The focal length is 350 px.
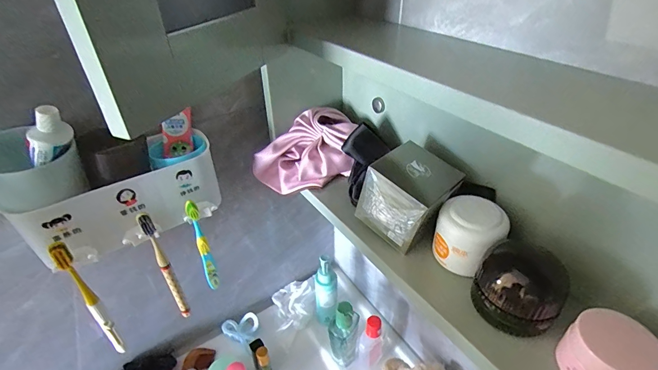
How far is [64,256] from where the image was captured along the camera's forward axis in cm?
33.6

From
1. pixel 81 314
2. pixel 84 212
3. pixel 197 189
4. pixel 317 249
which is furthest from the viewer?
pixel 317 249

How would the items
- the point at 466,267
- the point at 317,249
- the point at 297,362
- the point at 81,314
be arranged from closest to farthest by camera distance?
1. the point at 466,267
2. the point at 81,314
3. the point at 297,362
4. the point at 317,249

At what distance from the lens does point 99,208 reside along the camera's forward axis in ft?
1.173

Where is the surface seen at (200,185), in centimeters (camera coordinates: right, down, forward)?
(-15.0, 0.0, 41.3)

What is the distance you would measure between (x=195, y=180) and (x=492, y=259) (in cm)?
31.7

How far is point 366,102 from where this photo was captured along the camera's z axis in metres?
0.444

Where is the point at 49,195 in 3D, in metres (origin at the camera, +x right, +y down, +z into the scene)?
(-0.261, 0.009, 0.329)

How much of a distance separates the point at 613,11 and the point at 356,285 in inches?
22.76

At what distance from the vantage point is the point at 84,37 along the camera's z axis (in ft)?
0.761

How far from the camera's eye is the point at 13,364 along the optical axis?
461 mm

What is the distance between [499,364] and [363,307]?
39.2 cm

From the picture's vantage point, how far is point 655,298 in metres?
0.258

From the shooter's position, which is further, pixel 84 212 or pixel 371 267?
pixel 371 267

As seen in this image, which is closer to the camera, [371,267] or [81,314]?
[81,314]

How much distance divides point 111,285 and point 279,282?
0.946 ft

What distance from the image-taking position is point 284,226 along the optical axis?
0.627 metres

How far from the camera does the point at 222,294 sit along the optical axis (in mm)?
619

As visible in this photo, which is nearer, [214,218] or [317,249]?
[214,218]

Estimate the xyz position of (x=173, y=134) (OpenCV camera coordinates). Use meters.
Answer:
(-0.186, -0.060, 0.420)

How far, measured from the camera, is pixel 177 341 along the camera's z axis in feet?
1.984

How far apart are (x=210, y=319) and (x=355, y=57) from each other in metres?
0.531

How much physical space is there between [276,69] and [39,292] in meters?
0.407
